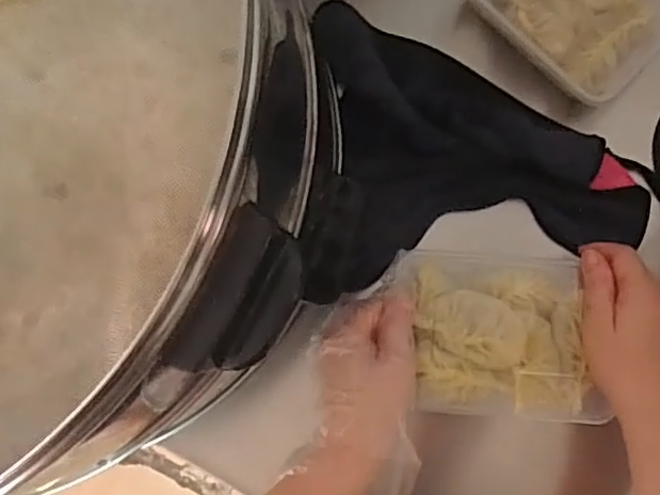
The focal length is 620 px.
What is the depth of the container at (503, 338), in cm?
46.1
